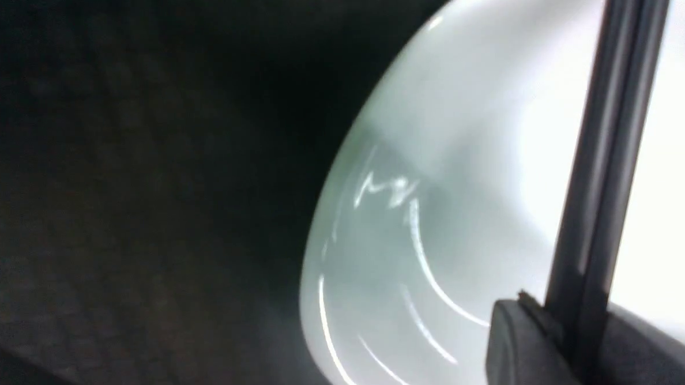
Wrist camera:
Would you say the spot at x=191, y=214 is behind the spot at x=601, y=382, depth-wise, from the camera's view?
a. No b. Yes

b.

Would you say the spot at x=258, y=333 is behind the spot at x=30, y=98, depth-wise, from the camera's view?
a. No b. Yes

b.

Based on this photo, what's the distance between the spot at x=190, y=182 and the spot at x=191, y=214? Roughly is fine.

1 cm

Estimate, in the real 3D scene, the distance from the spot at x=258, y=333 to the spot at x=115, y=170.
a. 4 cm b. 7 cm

b.

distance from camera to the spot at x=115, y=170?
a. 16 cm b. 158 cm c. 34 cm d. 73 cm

a.

